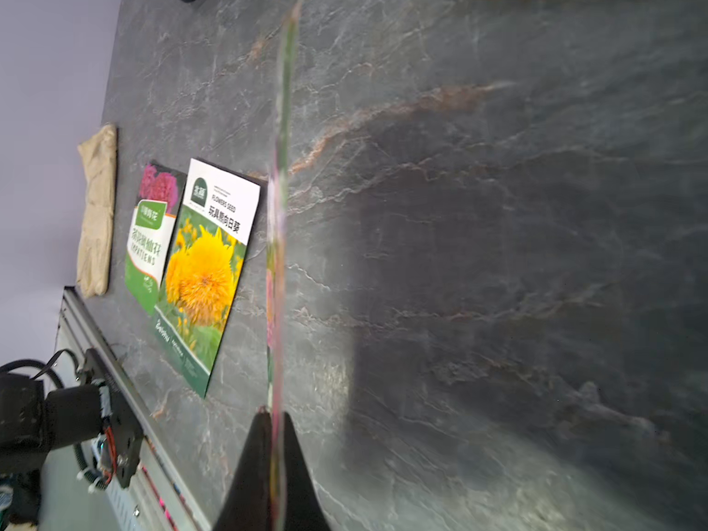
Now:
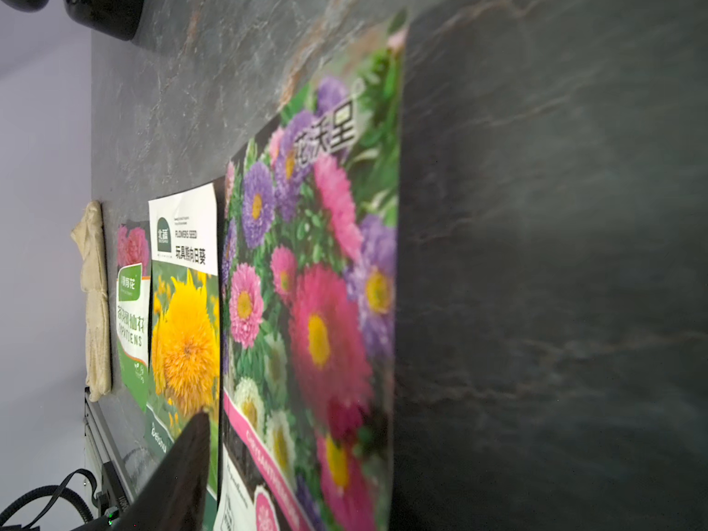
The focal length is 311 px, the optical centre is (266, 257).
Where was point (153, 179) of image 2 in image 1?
[192, 141]
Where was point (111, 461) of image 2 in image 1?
[94, 349]
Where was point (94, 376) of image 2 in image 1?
[89, 277]
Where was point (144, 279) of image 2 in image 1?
[168, 215]
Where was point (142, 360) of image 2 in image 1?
[154, 276]
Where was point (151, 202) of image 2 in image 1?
[193, 161]
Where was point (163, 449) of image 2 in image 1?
[166, 339]
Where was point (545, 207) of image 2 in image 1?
[412, 260]
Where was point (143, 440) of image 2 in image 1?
[141, 333]
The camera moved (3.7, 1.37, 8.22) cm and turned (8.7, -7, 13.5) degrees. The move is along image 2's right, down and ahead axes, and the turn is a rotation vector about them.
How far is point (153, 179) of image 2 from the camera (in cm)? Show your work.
In image 1: (192, 141)
Lens distortion: small, but non-square pixels can throw off triangulation
Depth ≈ 24.4 cm
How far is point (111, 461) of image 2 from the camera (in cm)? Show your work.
In image 1: (94, 349)
Lens distortion: small, but non-square pixels can throw off triangulation
Depth ≈ 38.7 cm
